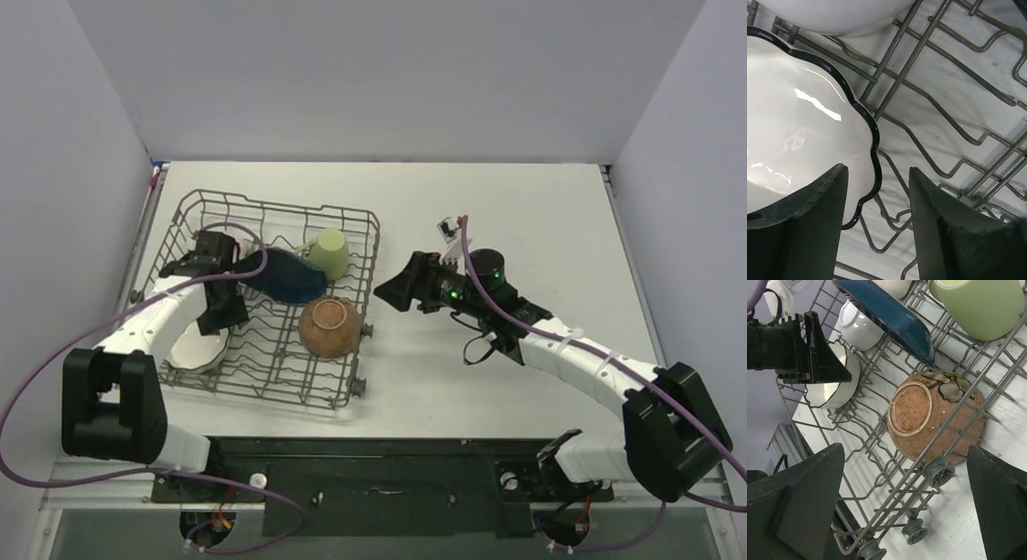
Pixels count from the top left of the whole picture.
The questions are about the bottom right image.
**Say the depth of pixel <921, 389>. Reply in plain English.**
11.3 in or so.

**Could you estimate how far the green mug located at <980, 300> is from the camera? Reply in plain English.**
9.9 in.

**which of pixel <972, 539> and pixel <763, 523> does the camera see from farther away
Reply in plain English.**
Pixel <972, 539> is the more distant one.

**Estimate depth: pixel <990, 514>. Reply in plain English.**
4.1 in, roughly.

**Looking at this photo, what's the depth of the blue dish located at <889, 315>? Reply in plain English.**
It's 10.6 in away.

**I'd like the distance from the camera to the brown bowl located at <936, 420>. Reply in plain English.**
10.6 in from the camera.

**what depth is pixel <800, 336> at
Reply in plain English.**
14.1 in.

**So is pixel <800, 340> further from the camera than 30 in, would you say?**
No.

